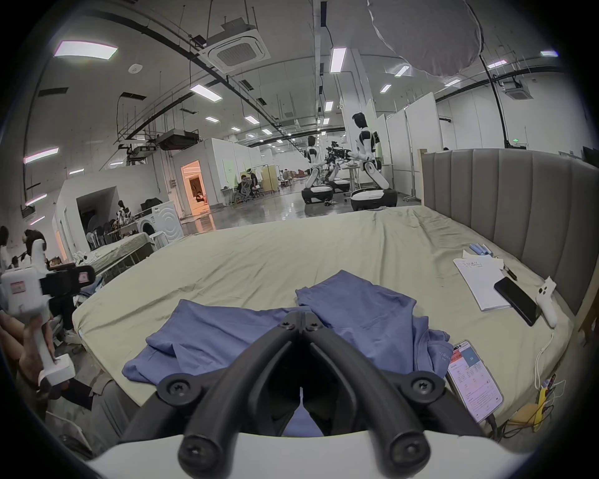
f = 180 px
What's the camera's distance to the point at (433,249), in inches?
Roughly 19.1 inches.
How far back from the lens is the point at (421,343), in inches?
Roughly 7.9 inches.
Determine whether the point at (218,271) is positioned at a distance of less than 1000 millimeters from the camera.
Yes.
